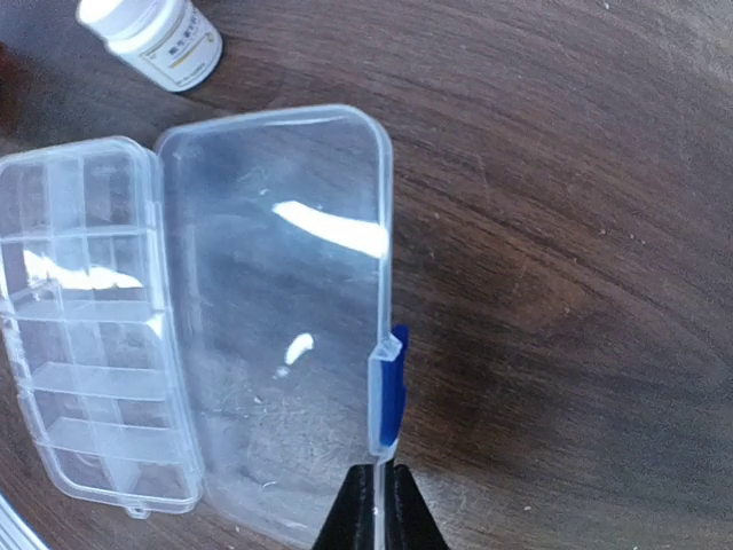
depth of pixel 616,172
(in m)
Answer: 0.116
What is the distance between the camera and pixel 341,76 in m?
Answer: 0.132
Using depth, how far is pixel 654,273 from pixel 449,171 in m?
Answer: 0.083
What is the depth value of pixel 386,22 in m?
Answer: 0.131
